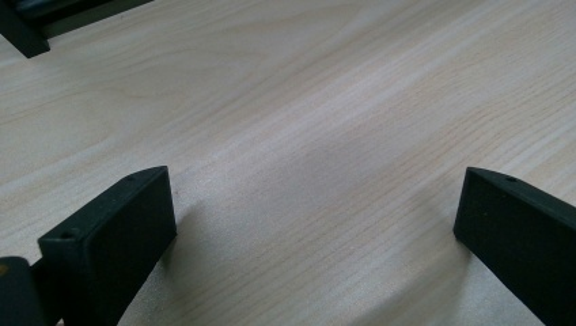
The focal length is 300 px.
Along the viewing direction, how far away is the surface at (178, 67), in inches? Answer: Roughly 7 inches.
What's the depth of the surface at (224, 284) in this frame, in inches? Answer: Roughly 5 inches.
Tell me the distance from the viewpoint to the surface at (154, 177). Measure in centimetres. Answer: Roughly 9 centimetres.
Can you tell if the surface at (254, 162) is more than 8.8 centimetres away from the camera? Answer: Yes.
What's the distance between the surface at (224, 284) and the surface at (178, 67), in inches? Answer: Roughly 5 inches.
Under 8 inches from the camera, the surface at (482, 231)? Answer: Yes.
